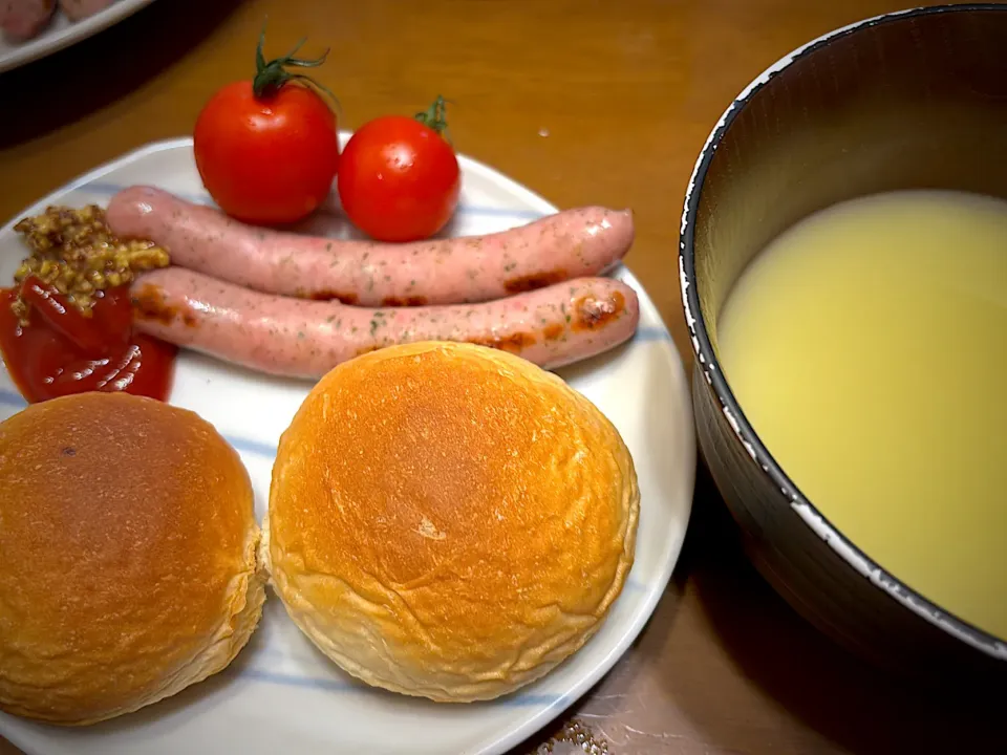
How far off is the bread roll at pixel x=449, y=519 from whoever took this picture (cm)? 23.3 cm.
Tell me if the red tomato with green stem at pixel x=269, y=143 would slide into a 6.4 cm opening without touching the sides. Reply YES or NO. YES.
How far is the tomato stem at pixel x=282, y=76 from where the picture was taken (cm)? 29.0 cm.
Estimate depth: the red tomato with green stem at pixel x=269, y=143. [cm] 28.5 cm.
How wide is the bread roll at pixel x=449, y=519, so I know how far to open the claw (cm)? 7.6 cm.
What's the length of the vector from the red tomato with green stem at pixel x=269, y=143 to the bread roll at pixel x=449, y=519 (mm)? 112 mm.
